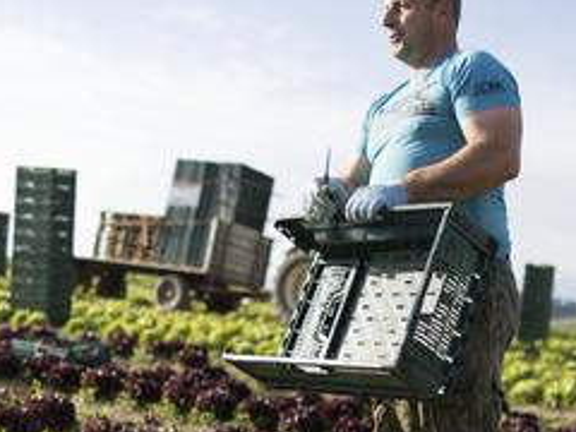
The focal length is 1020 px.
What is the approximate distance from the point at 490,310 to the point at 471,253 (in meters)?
0.25

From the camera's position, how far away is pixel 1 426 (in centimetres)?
774

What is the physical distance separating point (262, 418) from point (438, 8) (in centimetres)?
587

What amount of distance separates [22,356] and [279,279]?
7.30 metres

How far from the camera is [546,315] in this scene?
22.3 m

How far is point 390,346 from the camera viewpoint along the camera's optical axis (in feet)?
10.8

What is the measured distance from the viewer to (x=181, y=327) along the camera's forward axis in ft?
52.5

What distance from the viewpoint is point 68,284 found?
16631 mm

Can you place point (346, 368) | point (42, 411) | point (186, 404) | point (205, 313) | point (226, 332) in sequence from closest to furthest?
point (346, 368)
point (42, 411)
point (186, 404)
point (226, 332)
point (205, 313)

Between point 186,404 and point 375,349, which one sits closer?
point 375,349

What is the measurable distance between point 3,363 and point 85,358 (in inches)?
38.6

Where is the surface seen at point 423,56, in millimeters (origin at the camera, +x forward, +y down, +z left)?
(3819, -601, -513)

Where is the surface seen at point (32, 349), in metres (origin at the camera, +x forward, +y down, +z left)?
(11.23, 1.44, 2.75)

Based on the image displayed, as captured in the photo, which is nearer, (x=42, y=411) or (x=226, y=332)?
(x=42, y=411)

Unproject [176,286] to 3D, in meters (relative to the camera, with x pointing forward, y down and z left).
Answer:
(20.36, 1.41, 2.19)

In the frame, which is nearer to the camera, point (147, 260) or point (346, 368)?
point (346, 368)

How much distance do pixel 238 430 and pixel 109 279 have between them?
15736 mm

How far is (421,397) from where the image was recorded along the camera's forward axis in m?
3.16

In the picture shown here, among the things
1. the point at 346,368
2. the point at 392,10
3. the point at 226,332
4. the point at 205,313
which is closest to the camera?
the point at 346,368

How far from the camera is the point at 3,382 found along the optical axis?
1082 cm

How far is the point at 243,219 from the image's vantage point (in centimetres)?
2040

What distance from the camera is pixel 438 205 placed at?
10.8 feet

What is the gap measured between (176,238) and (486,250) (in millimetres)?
17529
